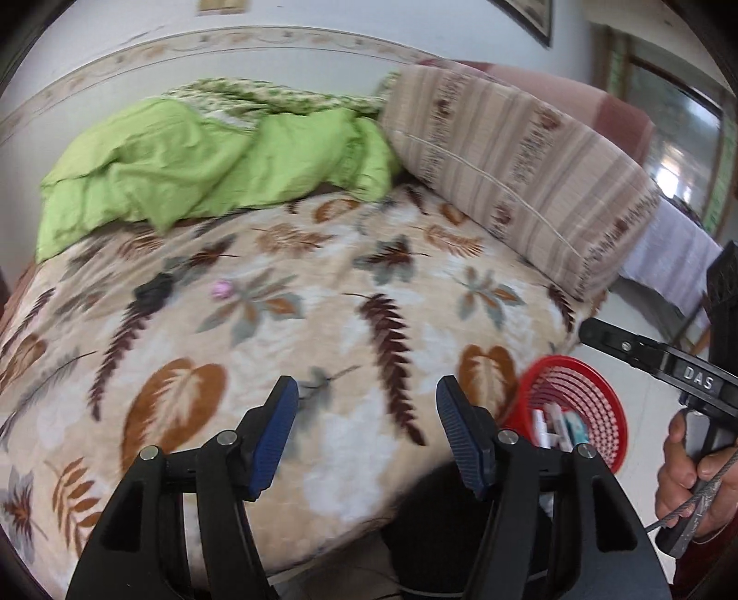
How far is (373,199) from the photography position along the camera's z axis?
2.337 ft

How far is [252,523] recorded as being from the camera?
0.181 meters

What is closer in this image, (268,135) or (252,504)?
(252,504)

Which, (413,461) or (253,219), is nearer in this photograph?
(413,461)

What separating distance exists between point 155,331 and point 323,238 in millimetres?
357

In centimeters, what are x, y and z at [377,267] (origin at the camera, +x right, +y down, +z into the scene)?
(1.6, -7.1, 49.1)

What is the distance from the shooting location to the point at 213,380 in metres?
0.281

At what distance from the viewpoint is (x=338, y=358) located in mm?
330

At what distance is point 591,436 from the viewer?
31.5 centimetres

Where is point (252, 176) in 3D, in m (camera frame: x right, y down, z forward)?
(-0.292, -0.332, 0.618)

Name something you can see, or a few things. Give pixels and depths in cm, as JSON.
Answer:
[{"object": "leaf blanket", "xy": [416, 296], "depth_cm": 43.4}, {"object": "dark scrap", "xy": [155, 291], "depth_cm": 33.2}]

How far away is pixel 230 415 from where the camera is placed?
0.825 ft

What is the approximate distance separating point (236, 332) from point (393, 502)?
279mm

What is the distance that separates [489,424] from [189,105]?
2.831ft

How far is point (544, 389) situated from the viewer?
0.370 m

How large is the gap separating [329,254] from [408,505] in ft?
1.356

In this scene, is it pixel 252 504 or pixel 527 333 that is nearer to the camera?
pixel 252 504

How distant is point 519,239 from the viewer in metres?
0.565
